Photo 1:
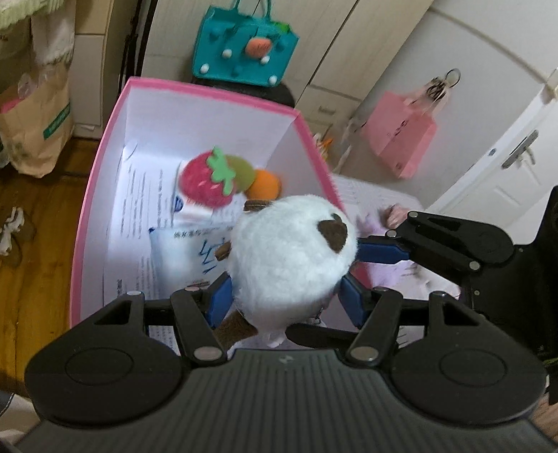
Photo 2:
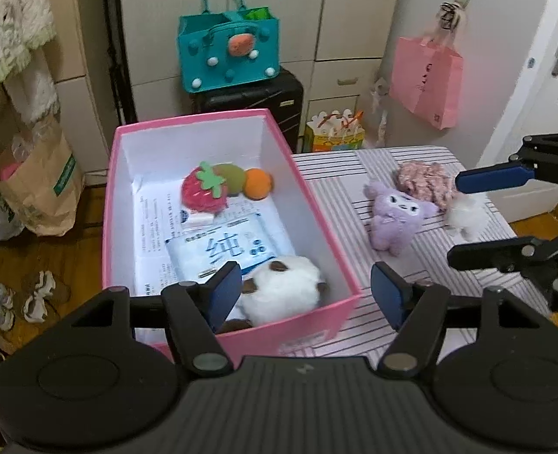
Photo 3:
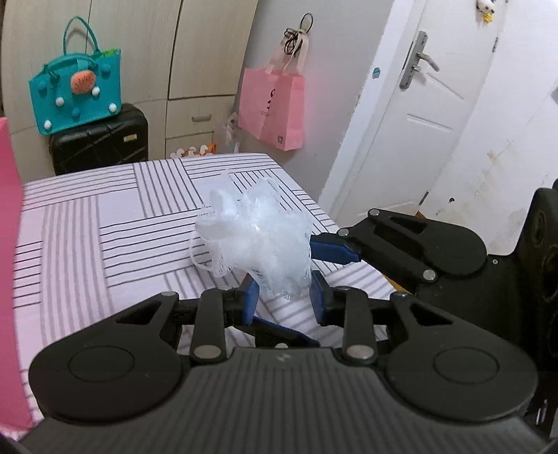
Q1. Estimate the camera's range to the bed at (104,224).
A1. 9.0 in

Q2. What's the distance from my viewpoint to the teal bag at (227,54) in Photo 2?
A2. 32.0 in

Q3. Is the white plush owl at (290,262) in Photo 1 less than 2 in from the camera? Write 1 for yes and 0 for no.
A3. 0

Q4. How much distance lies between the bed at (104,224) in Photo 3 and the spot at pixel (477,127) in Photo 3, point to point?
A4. 64.5 in

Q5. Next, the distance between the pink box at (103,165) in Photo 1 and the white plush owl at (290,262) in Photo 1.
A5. 6.3 in

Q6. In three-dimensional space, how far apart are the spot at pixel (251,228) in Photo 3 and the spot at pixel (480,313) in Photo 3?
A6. 5.2 in

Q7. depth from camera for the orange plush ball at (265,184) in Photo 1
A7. 12.5 in

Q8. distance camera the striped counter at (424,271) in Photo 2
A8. 15.5 in

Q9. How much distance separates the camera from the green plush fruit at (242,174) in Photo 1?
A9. 11.7 in

